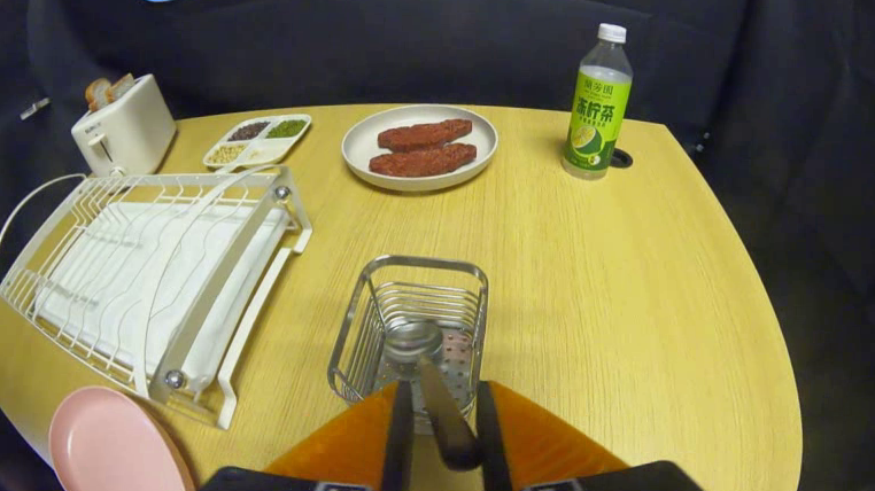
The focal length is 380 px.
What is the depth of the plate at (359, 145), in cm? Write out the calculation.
Real size ~ 19.5 cm
Edge pixels: (342, 148), (496, 148)
Apparent size = 496 - 342 = 154 px
Distance = focal length * real size / apparent size = 380 * 19.5 / 154 = 48.1 cm
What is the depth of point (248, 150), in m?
0.469
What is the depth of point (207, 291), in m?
0.224
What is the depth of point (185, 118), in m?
0.649
